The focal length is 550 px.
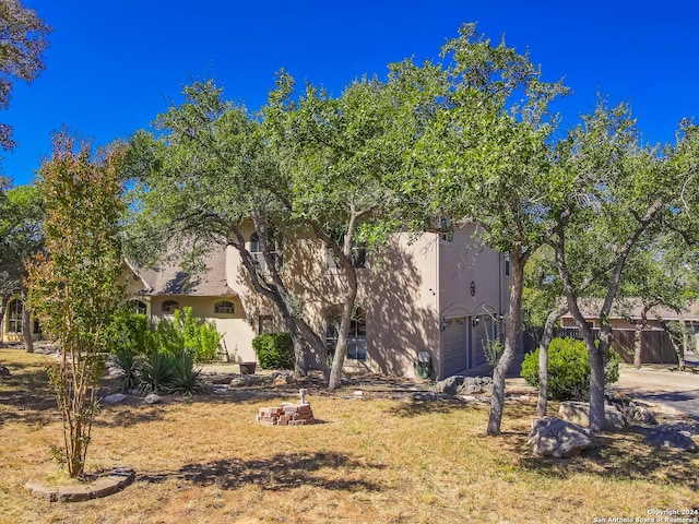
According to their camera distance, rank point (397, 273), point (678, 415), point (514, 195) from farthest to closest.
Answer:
point (397, 273), point (678, 415), point (514, 195)

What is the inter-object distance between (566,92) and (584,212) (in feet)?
7.10

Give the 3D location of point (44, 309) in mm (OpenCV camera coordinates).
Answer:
(-3926, 611, 7055)

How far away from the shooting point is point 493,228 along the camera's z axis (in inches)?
349

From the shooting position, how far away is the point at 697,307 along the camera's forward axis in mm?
30547

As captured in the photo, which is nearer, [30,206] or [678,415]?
[678,415]

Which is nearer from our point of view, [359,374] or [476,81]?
[476,81]

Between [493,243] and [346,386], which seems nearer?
[493,243]

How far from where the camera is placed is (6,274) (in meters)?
24.0

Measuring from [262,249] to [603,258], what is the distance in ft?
35.6

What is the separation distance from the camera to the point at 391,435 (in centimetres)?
1077

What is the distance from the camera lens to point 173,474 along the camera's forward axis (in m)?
8.12

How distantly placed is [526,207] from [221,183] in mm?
8756

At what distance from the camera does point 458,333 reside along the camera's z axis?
20594 mm

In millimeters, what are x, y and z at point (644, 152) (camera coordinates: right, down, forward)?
(5104, -1896, 9477)

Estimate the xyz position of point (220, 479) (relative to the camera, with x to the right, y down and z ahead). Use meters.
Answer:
(-1.85, 3.12, 7.86)

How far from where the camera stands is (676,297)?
19.7 m

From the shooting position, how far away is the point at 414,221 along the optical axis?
943 centimetres

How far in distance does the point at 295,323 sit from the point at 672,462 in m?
12.6

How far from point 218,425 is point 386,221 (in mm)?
5499

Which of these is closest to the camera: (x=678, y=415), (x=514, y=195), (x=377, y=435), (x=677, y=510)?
(x=677, y=510)

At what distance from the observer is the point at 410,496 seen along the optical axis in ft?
24.1

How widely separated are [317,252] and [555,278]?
9.84 metres
